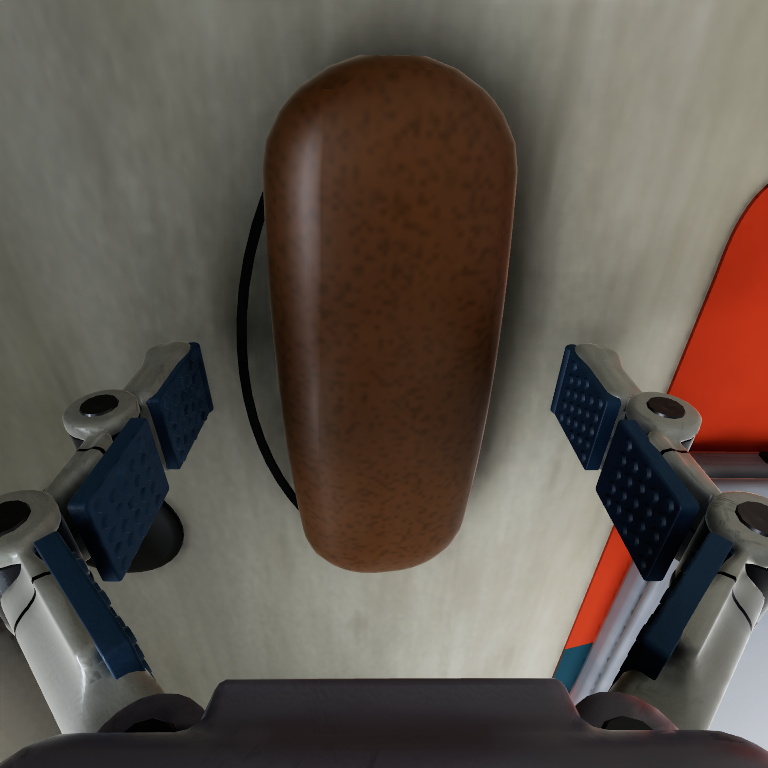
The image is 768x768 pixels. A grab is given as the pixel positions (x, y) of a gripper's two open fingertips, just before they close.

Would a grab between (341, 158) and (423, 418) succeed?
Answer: No

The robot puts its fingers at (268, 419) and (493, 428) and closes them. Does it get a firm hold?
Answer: Yes

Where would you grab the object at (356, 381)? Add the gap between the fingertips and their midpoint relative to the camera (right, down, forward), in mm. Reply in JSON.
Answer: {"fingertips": [[254, 349], [517, 350]], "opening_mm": 81, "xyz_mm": [1, -10, 152]}

